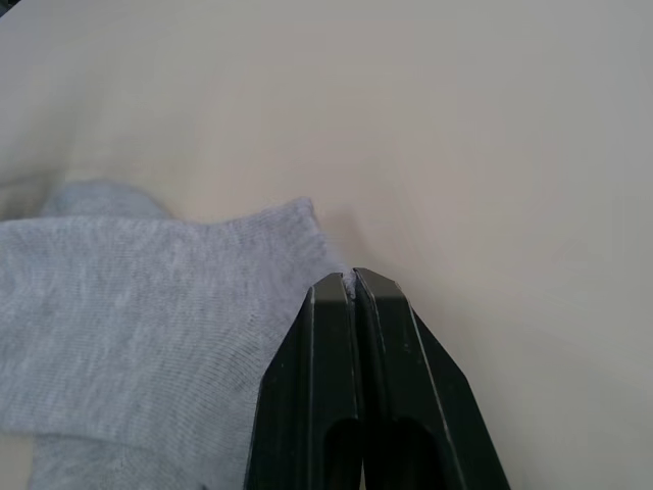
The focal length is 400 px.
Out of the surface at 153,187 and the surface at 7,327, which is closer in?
The surface at 7,327.
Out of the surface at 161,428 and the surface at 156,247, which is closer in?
The surface at 161,428.
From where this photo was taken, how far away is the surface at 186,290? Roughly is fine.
Approximately 120 mm.
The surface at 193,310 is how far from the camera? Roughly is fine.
Approximately 116 mm.
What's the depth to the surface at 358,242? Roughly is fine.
Approximately 122 mm.
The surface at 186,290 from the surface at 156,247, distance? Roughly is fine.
Approximately 23 mm.
